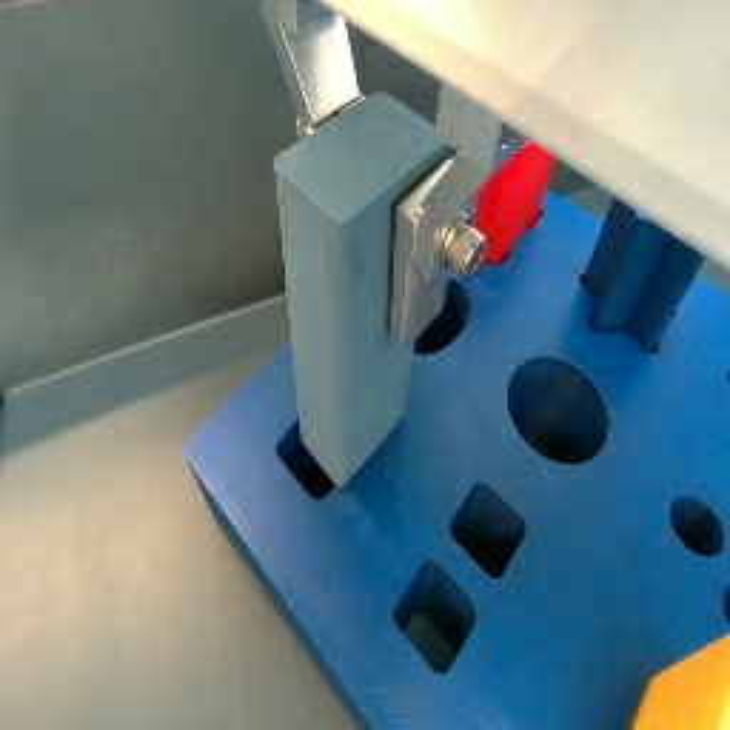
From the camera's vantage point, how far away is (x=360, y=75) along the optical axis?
26.8cm

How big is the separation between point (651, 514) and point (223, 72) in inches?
10.14

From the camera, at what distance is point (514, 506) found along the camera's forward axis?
173mm

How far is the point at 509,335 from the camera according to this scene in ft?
0.705

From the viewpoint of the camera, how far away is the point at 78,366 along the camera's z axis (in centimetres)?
27.7

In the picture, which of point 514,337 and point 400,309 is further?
point 514,337

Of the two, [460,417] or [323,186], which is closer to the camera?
[323,186]

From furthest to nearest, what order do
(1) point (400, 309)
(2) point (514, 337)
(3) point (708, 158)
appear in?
(2) point (514, 337)
(1) point (400, 309)
(3) point (708, 158)

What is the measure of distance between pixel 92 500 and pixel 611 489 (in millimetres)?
249

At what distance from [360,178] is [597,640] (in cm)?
13.8

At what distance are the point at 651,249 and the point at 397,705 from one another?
169 mm

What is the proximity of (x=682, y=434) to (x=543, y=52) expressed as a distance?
0.171m

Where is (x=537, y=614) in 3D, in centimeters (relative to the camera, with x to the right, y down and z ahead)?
(6.3, 6.5, 15.4)

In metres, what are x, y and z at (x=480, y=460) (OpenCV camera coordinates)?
(0.051, 0.030, 0.183)

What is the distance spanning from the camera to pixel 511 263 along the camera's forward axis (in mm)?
238

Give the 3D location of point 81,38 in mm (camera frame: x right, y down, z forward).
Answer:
(-135, -120, 215)

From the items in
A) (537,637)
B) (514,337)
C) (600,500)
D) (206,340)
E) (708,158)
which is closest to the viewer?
(708,158)

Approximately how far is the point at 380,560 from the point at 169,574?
113 mm

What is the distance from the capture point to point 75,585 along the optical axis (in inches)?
8.38

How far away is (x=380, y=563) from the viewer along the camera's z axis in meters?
0.164

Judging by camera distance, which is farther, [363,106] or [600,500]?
[600,500]

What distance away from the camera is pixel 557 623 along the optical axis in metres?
0.153

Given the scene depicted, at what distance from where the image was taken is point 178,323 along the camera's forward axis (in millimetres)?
288
